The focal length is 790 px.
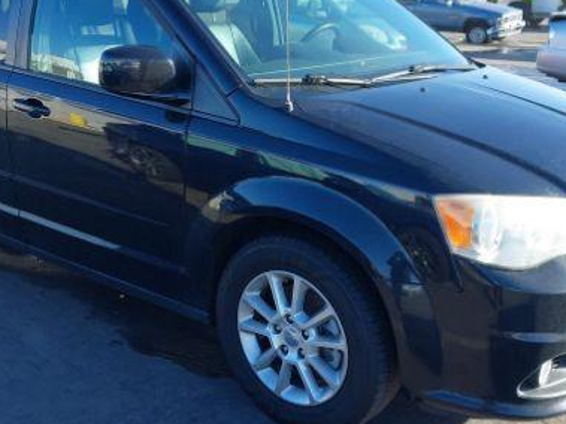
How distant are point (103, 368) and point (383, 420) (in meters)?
1.33

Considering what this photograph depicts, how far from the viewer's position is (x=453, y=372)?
2737mm

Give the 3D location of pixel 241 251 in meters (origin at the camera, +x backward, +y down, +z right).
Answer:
(-3.19, 0.16, -0.17)

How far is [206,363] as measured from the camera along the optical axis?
3.76 meters

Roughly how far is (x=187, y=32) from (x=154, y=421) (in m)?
1.63

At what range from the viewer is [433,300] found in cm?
269

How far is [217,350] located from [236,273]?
83 cm

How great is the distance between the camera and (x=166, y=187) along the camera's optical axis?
3.37m

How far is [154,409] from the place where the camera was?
11.0ft

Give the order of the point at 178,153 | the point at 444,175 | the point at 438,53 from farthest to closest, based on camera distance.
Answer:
the point at 438,53
the point at 178,153
the point at 444,175

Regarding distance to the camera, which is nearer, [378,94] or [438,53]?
[378,94]

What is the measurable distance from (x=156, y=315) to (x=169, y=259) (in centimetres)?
86

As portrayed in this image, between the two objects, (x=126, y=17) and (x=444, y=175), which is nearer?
(x=444, y=175)

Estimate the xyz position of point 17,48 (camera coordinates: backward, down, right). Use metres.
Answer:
(-3.95, -0.82, -1.34)

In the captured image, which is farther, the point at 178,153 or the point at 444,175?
the point at 178,153

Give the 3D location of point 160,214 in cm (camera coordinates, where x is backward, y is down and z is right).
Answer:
(-343, 1, -53)

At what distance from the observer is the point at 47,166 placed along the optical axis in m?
3.85

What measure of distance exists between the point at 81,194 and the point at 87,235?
0.67ft

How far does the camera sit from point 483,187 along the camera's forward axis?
8.81 feet

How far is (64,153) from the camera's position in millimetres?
3734

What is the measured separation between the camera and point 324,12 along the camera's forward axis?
13.0 feet

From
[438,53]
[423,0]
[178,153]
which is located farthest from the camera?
[423,0]

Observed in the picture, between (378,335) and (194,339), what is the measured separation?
55.5 inches
